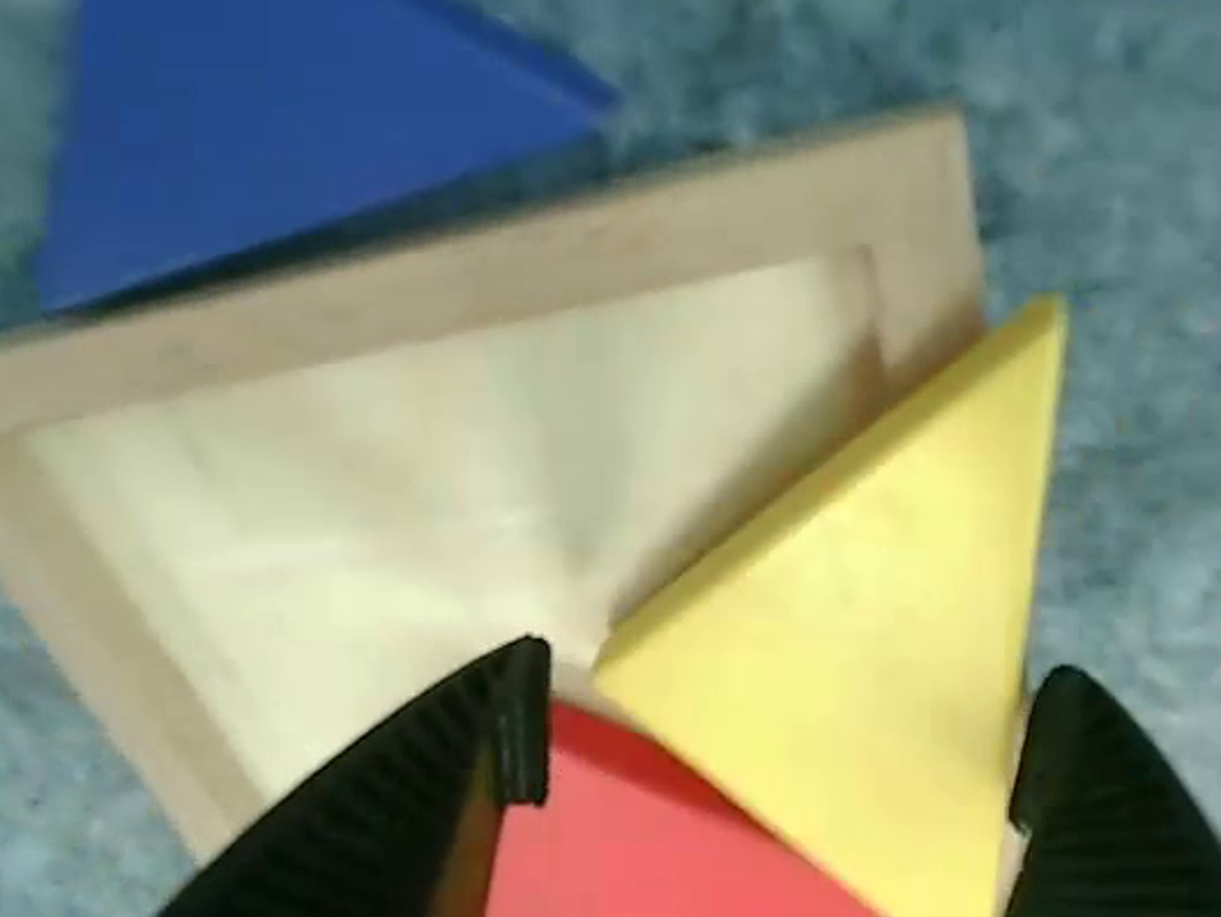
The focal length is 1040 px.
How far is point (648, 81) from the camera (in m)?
0.097
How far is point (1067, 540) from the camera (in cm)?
11.7
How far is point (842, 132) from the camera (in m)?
0.092
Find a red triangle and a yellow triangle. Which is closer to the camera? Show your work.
Red triangle: at (636, 860), depth ~ 14.3 cm
Yellow triangle: at (832, 664), depth ~ 10.9 cm
Comparison: 10.9 < 14.3
Closer: yellow triangle
